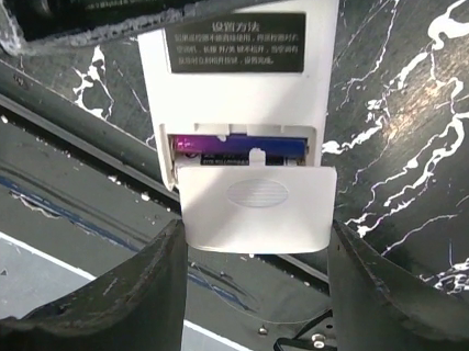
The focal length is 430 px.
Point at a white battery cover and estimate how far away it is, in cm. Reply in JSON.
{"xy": [256, 203], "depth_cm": 13.7}
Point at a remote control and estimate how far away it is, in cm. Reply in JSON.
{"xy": [241, 82], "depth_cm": 12.1}
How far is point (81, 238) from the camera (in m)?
0.369
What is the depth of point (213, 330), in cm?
42.9
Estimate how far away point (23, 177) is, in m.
0.337
